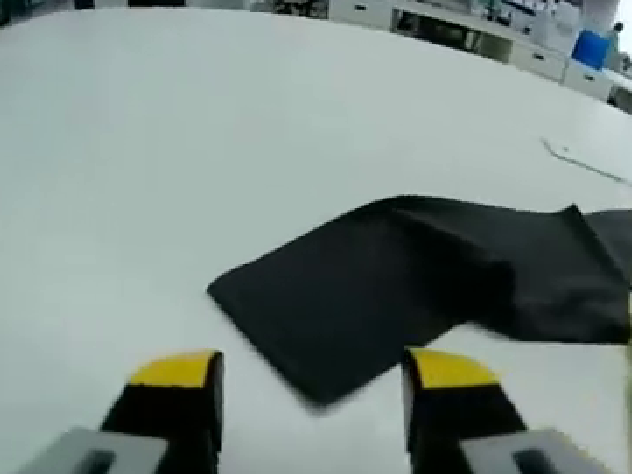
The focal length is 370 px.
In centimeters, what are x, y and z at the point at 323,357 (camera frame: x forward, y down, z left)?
(17.0, 5.8, -0.3)

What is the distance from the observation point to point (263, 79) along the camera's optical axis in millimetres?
460

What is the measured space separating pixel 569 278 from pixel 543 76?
235.0 centimetres

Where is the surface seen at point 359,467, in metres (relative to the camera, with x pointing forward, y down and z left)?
(0.130, 0.095, -0.018)

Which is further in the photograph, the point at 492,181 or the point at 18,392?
the point at 492,181

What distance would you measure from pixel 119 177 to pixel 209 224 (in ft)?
0.312

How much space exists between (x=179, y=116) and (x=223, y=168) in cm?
11.8

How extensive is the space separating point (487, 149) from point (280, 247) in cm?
28.4

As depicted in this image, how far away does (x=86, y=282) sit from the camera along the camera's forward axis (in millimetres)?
179

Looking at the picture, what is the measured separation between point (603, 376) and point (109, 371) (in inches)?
10.67

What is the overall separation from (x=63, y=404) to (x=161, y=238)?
11.9 cm

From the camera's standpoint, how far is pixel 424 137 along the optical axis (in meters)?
0.377

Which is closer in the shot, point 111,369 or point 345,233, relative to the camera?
point 111,369

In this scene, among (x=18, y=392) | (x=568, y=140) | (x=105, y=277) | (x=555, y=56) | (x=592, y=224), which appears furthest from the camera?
(x=555, y=56)

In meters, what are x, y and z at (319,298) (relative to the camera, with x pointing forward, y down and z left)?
(0.197, 0.033, -0.002)

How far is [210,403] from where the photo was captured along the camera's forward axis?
88 mm

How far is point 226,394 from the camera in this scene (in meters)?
0.149

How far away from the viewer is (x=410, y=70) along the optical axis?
0.595 metres

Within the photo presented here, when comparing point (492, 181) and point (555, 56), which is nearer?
point (492, 181)

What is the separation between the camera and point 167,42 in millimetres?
594

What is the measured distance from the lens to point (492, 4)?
4.394 metres

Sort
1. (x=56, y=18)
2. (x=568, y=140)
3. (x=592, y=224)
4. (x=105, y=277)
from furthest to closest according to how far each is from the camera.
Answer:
(x=56, y=18) > (x=568, y=140) > (x=592, y=224) > (x=105, y=277)

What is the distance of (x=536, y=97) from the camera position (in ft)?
2.088
